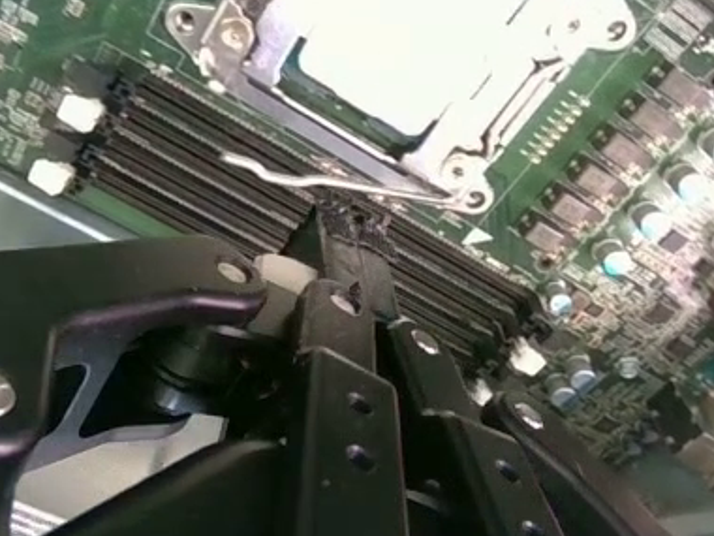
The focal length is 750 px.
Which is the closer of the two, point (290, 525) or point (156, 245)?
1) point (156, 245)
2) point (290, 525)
2)
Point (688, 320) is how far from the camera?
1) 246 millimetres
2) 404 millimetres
1)
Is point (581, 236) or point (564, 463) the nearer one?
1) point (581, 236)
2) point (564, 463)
2)
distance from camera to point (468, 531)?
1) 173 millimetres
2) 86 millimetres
2)
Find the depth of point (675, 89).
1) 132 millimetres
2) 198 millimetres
2)
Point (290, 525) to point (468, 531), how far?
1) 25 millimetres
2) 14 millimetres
1)
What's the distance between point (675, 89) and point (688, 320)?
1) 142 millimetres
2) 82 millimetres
2)
